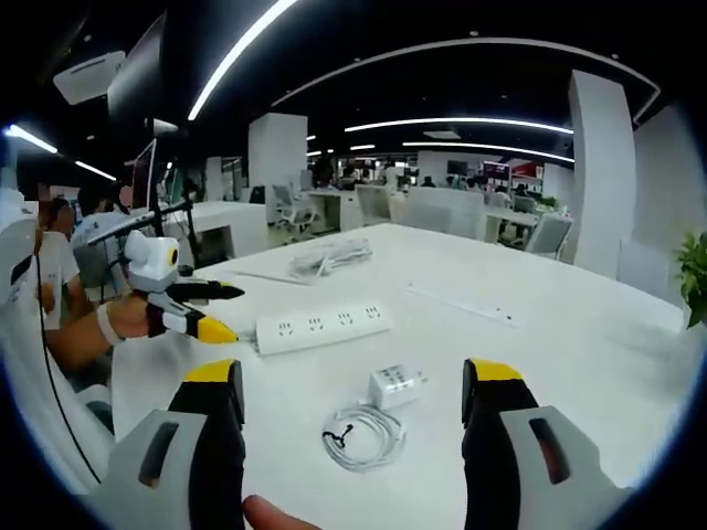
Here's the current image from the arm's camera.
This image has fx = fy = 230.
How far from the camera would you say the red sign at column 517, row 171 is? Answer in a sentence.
From where the picture was taken, the red sign at column 517, row 171 is about 404.4 cm away.
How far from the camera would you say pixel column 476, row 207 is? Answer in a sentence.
From where the picture was taken, pixel column 476, row 207 is about 99.2 cm away.
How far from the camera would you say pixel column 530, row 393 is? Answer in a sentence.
From where the picture was taken, pixel column 530, row 393 is about 6.3 cm away.
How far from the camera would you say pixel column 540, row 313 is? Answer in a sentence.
From where the picture was taken, pixel column 540, row 313 is about 36.3 cm away.
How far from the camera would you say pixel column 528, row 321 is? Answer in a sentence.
From where the picture was taken, pixel column 528, row 321 is about 34.3 cm away.
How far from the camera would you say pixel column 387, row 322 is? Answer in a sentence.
From where the picture was taken, pixel column 387, row 322 is about 35.0 cm away.
